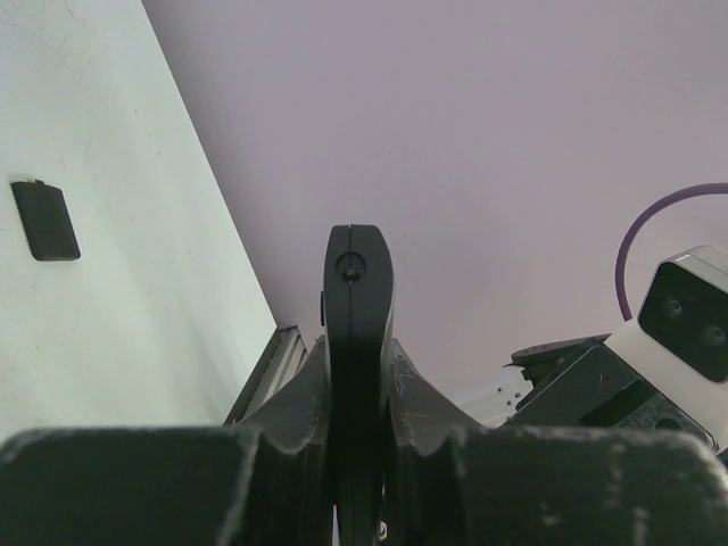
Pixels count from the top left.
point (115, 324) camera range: 36.3 centimeters
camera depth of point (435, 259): 74.4 centimeters
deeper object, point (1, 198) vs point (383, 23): point (383, 23)
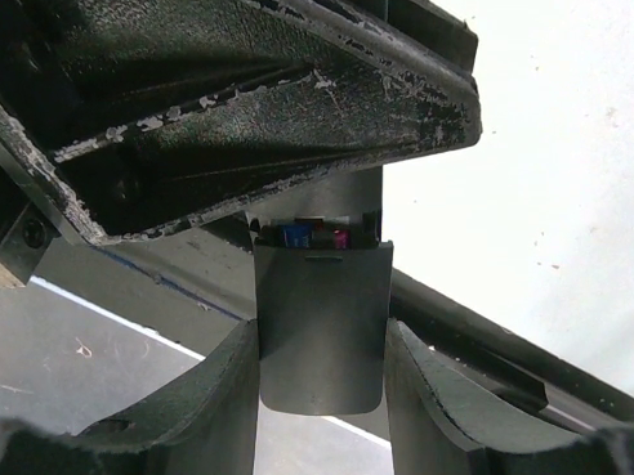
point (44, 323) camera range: 41.1 centimeters
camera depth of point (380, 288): 14.0 centimeters
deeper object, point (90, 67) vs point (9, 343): point (9, 343)
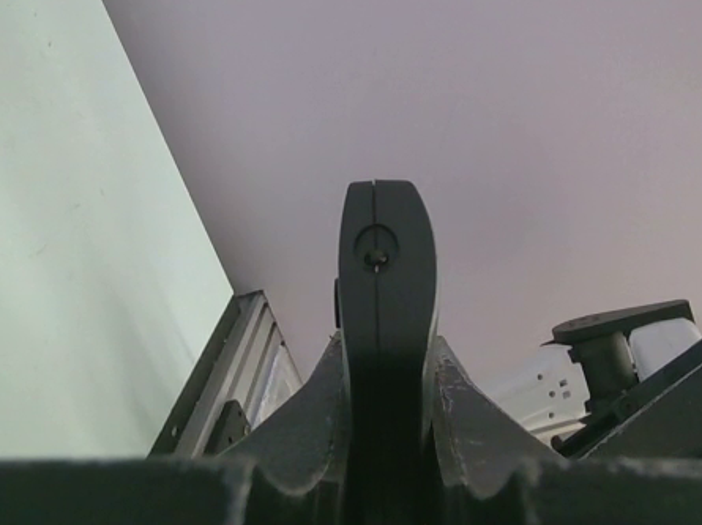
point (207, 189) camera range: 74.1 centimeters
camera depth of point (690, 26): 63.2 centimeters
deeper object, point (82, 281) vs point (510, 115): point (510, 115)
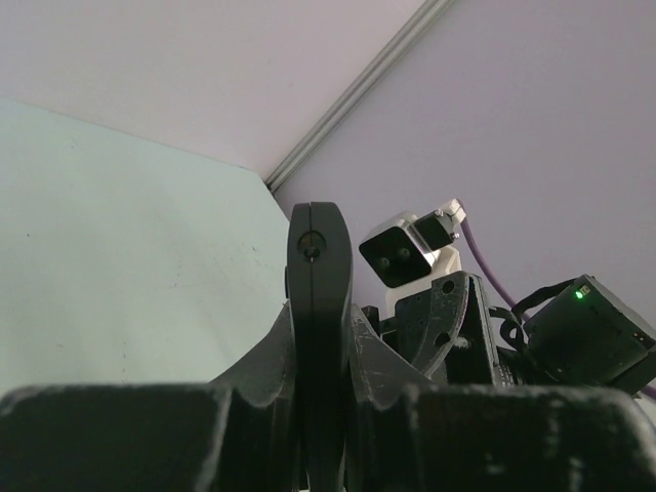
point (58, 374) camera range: 33.8 centimeters
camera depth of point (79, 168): 51.8 centimeters
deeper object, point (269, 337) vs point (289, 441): point (269, 337)
